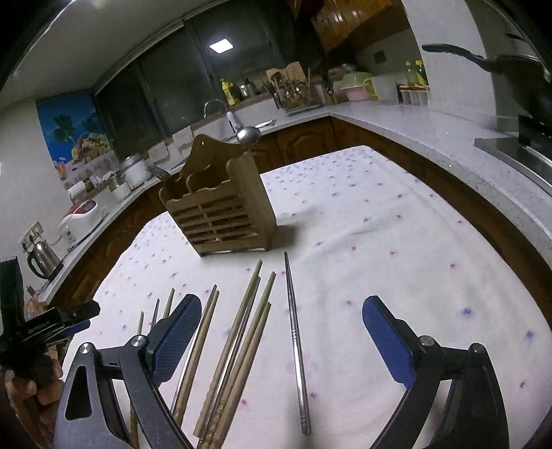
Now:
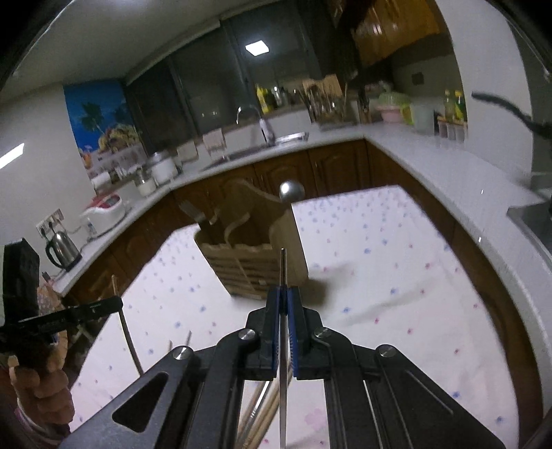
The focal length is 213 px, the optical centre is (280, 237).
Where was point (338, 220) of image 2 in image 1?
[305, 177]
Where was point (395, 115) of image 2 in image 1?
[359, 92]
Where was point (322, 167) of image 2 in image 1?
[291, 149]
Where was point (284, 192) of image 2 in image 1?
[241, 136]
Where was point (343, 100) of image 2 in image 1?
[306, 84]
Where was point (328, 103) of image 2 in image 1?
[292, 88]
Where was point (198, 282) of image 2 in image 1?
[170, 253]
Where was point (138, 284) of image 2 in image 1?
[114, 272]
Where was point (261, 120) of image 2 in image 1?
[228, 112]
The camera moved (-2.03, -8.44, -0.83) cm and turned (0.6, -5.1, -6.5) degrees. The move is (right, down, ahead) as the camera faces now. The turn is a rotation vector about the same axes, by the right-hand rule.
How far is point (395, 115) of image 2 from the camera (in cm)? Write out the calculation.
Same point in image 1: (359, 92)
Lens distortion: too large to triangulate
Depth ≈ 114.5 cm
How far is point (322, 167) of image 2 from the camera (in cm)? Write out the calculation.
Same point in image 1: (291, 149)
Lens distortion: too large to triangulate
Depth ≈ 123.3 cm
